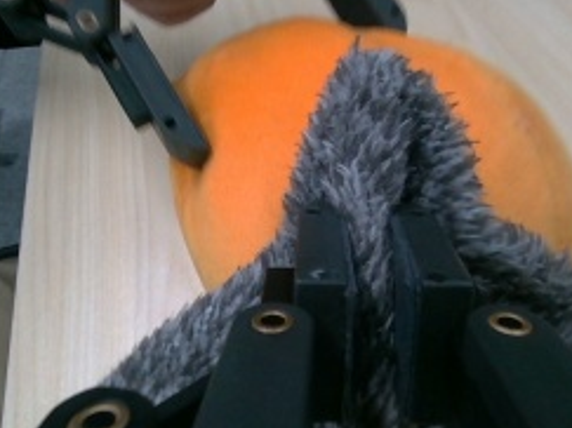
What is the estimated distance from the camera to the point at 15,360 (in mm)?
206

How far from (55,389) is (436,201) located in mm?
168

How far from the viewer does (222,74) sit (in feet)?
0.494

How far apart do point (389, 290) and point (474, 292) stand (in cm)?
1.9

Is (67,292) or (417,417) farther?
(67,292)

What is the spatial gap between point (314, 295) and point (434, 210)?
3.4 centimetres

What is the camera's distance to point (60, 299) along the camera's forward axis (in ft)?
0.725

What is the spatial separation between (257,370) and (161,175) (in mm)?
212

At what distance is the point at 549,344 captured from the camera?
0.062 meters

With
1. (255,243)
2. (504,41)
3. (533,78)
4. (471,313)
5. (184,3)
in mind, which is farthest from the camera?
(504,41)

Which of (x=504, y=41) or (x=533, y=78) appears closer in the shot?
(x=533, y=78)

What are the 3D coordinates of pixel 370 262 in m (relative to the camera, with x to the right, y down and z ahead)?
(0.015, 0.008, 0.087)

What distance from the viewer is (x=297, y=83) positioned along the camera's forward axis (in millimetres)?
132

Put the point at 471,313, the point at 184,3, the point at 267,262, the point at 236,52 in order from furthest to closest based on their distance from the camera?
1. the point at 184,3
2. the point at 236,52
3. the point at 267,262
4. the point at 471,313

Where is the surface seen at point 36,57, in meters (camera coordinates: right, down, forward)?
(-0.744, -0.469, 1.551)

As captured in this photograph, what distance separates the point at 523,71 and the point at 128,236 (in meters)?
0.223

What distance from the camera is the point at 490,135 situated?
107 millimetres

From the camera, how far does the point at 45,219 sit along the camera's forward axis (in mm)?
250

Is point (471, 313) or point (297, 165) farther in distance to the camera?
point (297, 165)

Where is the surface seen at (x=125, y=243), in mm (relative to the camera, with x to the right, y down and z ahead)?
(-72, 13, 235)

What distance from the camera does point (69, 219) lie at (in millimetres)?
248

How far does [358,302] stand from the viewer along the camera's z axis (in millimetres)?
86

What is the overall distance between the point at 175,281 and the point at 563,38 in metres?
0.252
